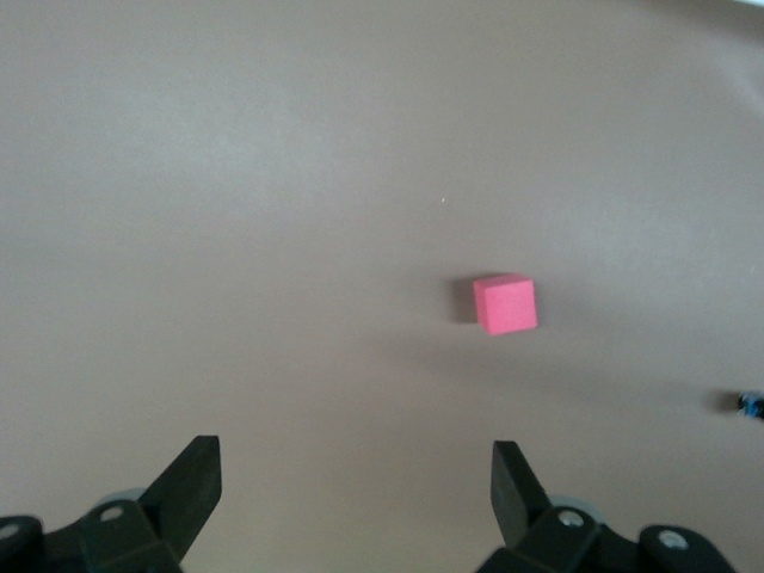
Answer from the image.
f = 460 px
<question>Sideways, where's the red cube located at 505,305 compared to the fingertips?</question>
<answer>0.154 metres right or so.</answer>
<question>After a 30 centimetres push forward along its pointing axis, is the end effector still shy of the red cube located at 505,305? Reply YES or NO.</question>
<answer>YES</answer>
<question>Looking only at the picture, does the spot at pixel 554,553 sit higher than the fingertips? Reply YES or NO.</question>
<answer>NO.</answer>
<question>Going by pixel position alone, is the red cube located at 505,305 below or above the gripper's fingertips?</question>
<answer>In the frame, the red cube located at 505,305 is above the gripper's fingertips.</answer>
